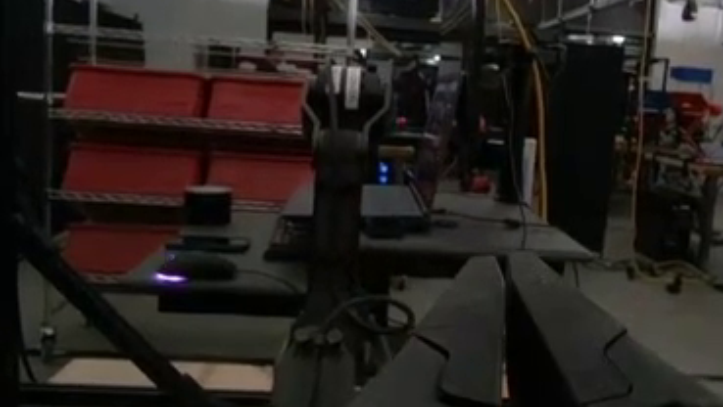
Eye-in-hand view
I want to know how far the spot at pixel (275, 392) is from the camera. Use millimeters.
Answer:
454
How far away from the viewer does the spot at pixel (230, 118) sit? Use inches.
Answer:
102.8
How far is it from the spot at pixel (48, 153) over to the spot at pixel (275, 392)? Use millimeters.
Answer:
2611
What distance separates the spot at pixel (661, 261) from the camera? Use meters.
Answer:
4.442
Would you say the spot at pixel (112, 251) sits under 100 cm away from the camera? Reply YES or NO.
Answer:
NO
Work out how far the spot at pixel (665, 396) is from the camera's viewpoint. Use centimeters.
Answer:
5.8
